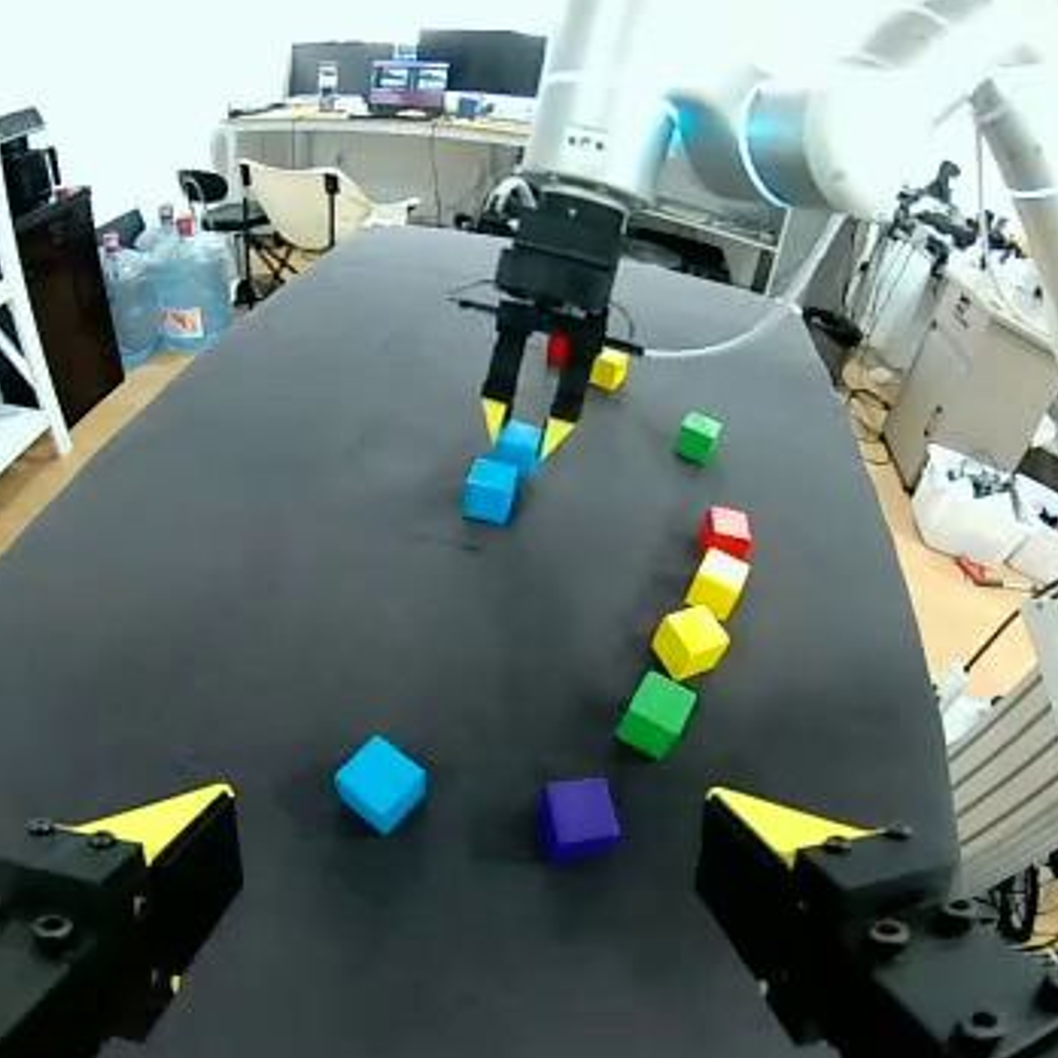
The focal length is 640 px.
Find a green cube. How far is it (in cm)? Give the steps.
Location: (658, 715)
Edges: (639, 750), (673, 682)
Size in the image = sqrt((673 - 639)^2 + (750 - 682)^2) = 76 px
Physical size: about 4.1 cm
Depth = focal length * physical size / size in the image = 640 * 4.1 / 76 = 34.5 cm
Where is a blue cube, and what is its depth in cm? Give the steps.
Location: (381, 785)
Edges: (353, 756), (409, 812)
Size in the image = sqrt((409 - 353)^2 + (812 - 756)^2) = 79 px
Physical size: about 3.7 cm
Depth = focal length * physical size / size in the image = 640 * 3.7 / 79 = 30.0 cm
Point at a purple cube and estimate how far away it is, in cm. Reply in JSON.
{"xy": [576, 810], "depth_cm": 27.6}
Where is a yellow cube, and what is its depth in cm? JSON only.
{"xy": [691, 639], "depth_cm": 35.1}
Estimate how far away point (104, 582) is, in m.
0.380
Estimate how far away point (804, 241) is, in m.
2.432
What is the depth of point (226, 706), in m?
0.329
